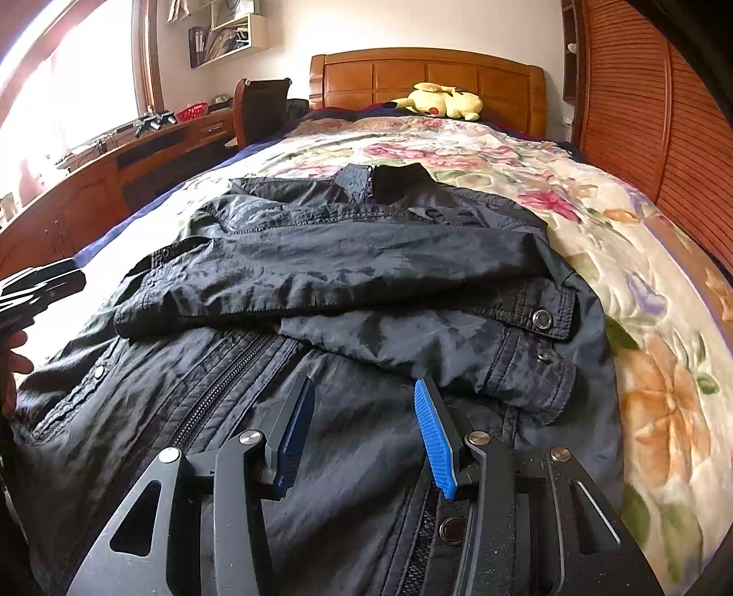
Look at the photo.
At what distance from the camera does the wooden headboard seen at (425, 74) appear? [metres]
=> approximately 1.160 metres
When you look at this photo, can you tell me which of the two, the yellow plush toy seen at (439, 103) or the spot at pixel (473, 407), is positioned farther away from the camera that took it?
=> the yellow plush toy seen at (439, 103)
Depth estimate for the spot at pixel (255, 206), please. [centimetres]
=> approximately 34.8 centimetres
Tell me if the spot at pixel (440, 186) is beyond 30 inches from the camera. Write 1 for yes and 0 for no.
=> 0
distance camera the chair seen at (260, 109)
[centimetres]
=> approximately 103.0 centimetres
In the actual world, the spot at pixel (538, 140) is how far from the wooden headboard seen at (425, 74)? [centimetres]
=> approximately 72.1 centimetres
